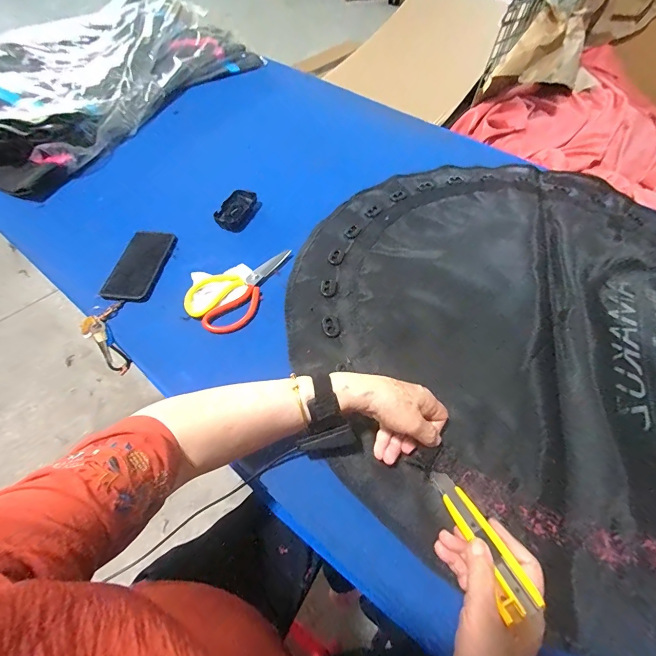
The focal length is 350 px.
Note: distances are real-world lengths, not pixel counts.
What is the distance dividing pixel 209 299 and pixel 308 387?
277 millimetres

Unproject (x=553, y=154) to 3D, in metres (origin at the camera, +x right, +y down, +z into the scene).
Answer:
(0.845, -0.650, 1.319)

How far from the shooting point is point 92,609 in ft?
0.73

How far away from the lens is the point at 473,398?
518 millimetres

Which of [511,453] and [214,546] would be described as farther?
[214,546]

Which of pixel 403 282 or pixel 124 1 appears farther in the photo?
pixel 124 1

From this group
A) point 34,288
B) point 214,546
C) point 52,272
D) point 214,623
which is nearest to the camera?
point 214,623

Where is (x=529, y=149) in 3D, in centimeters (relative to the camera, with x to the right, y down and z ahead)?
(79.1, -70.2, 138.8)

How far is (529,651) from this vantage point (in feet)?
1.01

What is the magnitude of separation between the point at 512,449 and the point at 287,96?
119.5 centimetres

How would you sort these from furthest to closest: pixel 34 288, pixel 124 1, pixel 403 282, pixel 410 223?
pixel 34 288 → pixel 124 1 → pixel 410 223 → pixel 403 282

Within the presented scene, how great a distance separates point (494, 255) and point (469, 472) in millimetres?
441

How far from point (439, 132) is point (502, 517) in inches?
45.20

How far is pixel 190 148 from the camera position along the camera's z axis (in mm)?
1011

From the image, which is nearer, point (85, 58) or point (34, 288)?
point (85, 58)

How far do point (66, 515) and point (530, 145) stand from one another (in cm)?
173.8

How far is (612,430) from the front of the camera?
0.49 meters

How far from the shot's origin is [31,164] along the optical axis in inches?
29.56

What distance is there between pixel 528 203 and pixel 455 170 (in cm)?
18.6

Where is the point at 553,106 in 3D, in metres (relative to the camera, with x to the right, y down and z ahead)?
(0.949, -0.935, 1.484)

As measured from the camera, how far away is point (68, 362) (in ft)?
4.38

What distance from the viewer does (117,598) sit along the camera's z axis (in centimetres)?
24.0

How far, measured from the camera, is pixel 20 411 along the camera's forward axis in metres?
1.22
